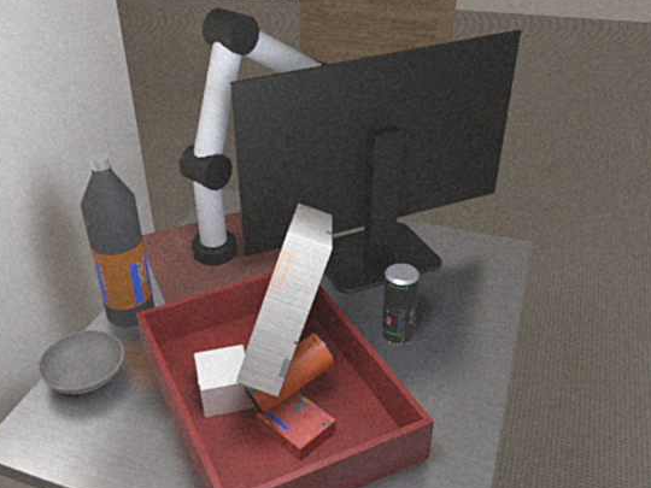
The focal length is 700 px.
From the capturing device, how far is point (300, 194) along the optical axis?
3.968ft

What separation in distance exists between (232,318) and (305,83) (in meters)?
0.419

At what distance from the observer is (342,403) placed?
105.7cm

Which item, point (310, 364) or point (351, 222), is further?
point (351, 222)

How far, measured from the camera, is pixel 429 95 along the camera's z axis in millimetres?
1215

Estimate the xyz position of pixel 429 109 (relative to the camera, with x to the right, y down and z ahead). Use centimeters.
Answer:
(18.1, -23.5, 123.0)

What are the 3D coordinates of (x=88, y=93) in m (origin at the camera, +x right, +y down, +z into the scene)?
(-0.482, -0.307, 1.385)

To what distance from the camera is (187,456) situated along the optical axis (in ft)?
3.200

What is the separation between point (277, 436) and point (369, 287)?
1.273ft

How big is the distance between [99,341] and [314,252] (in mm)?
474

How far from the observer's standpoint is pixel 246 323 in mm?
1203

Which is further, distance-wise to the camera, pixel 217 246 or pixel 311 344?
pixel 217 246

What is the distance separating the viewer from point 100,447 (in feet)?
3.229

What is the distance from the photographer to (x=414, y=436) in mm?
935

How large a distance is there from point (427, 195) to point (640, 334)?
1.353m

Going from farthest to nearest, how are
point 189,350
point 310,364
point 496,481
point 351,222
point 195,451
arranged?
point 496,481 → point 351,222 → point 189,350 → point 310,364 → point 195,451

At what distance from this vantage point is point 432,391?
1085 millimetres
